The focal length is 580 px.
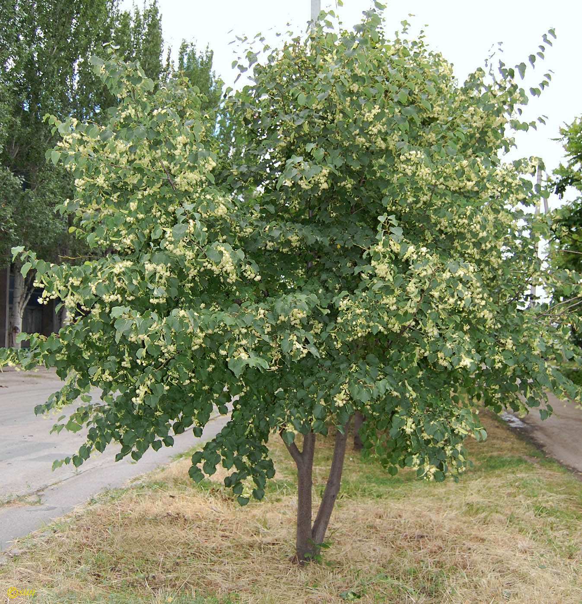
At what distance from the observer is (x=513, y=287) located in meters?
4.65

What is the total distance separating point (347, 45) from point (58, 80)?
73.6ft

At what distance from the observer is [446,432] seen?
3.92 m

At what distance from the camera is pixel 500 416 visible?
17.2 m

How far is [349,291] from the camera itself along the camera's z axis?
14.9 feet

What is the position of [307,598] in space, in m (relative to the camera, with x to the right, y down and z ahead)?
(0.13, 2.37, 4.66)

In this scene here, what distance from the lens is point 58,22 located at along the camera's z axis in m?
23.0

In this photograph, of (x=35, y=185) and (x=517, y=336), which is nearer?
(x=517, y=336)

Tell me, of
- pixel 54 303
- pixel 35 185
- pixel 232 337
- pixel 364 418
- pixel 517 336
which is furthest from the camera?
pixel 54 303

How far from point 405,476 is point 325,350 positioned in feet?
18.9

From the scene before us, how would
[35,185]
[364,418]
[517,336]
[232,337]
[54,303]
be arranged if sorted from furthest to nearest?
[54,303], [35,185], [364,418], [517,336], [232,337]

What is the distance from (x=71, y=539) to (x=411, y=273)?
4234mm

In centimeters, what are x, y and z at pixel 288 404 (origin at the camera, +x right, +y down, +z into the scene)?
(-2, 70, 401)

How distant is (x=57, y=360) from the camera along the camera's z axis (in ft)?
12.2

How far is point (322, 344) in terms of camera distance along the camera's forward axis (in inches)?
164

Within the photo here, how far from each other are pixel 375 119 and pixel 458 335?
152cm

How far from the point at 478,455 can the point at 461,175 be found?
8.25 m

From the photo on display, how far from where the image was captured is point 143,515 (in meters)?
6.44

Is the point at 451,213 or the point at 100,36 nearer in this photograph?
the point at 451,213

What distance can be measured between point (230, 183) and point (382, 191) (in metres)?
1.26

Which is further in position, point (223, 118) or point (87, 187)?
point (223, 118)

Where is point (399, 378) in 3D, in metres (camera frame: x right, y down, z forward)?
(0.75, 0.53, 4.02)

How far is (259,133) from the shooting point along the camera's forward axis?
189 inches
